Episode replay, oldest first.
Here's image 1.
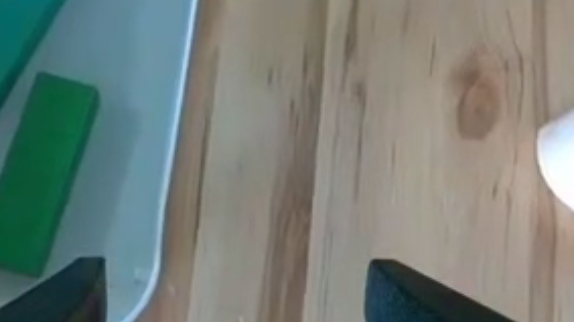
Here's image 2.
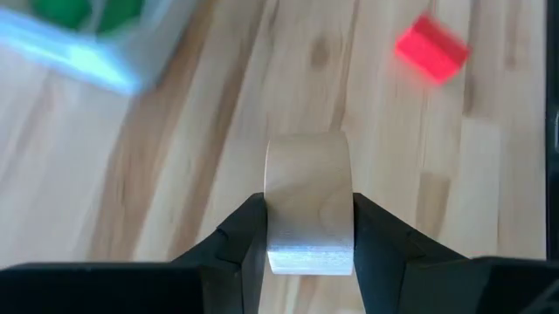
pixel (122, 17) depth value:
0.245 metres
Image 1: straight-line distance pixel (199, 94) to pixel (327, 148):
0.057 metres
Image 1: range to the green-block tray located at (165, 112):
0.264 metres
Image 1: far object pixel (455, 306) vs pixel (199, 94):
Pixel (199, 94)
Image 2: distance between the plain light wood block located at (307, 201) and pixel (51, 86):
0.260 metres
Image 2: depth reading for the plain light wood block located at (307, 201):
0.095 metres
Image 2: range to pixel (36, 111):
0.232 metres
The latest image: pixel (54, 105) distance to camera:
0.235 metres
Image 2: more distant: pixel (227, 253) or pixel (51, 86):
Pixel (51, 86)
